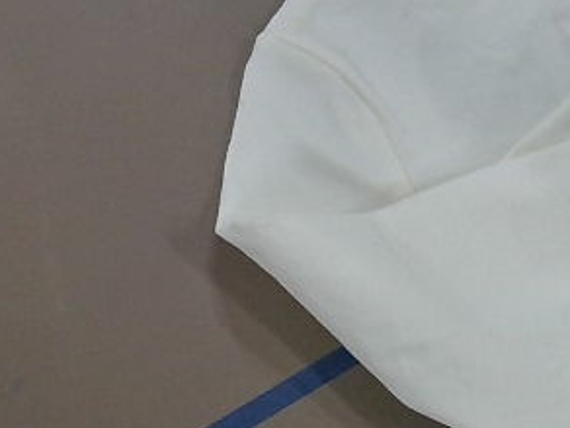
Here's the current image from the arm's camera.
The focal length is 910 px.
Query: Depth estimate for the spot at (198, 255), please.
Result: 15.5 in
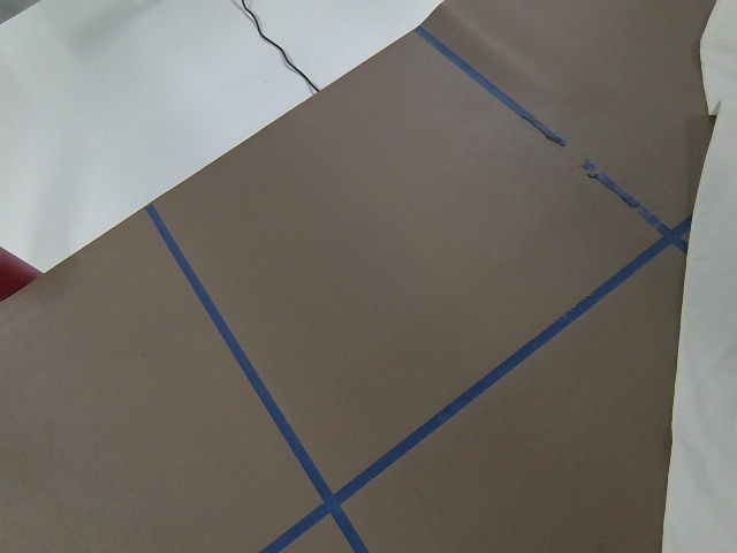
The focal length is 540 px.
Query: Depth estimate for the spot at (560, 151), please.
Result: 22.5 in
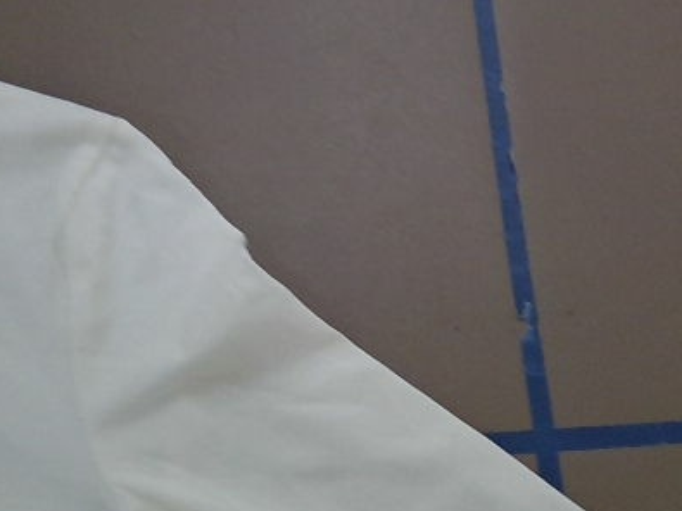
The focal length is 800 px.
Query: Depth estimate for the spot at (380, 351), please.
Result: 13.7 in
